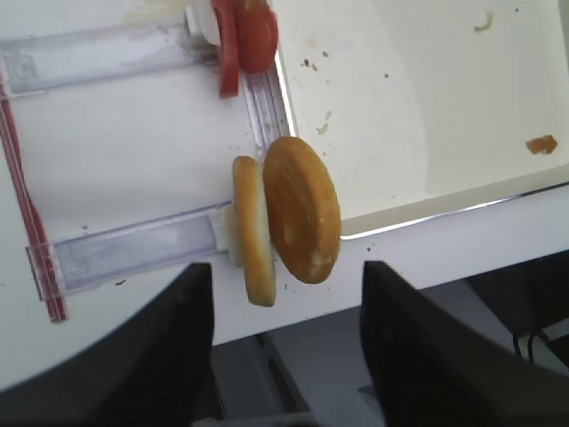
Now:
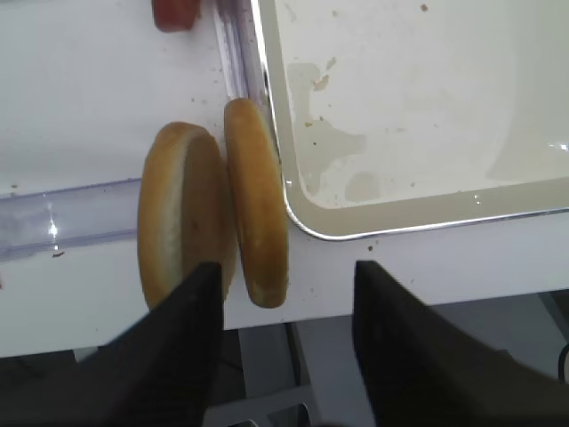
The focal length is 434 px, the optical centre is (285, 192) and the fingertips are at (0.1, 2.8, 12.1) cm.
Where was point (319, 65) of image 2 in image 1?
[320, 116]
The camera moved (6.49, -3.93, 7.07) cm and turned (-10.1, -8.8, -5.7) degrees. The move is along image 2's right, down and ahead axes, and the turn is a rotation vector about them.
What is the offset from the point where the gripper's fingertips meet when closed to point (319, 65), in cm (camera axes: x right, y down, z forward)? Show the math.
In image 1: (320, 116)
Lens distortion: small
With the camera's turn undone = (320, 116) rotated by (10.1, 8.8, 5.7) degrees = (404, 38)
Shift in x = 404 - 319 = 85 px
Pixels from centre = 404 - 285 = 119 px
Depth = (focal length × move right - pixels from centre × move ahead) / shift = (434 × 6.49 - 119 × 7.07) / 85 = (2816.66 - 841.33) / 85 = 1975.33 / 85 = 23.2 cm
Right of the camera = (x - centre x) × depth / focal length = (319 - 285) × 23.2 / 434 = 1.8 cm
Down from the camera = (y - centre y) × depth / focal length = (65 - 192) × 23.2 / 434 = -6.8 cm
Offset = (right, down, depth) - fingertips = (1.8, -6.8, 23.2) - (0.1, 2.8, 12.1) = (1.7, -9.6, 11.1) cm
Between the fingers? no
